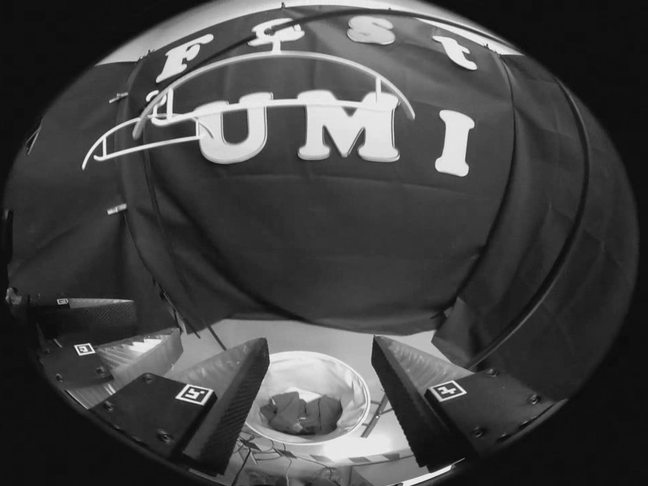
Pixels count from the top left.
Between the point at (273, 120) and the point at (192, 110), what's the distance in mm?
355
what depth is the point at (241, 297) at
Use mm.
1053
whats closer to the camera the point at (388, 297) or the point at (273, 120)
point at (273, 120)
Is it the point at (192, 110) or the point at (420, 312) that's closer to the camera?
point at (192, 110)
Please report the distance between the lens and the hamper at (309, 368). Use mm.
591
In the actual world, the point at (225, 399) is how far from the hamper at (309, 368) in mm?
653
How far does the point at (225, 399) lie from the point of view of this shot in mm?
62
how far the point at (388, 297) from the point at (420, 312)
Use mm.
273
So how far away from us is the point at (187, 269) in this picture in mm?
899
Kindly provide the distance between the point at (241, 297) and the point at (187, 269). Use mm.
333
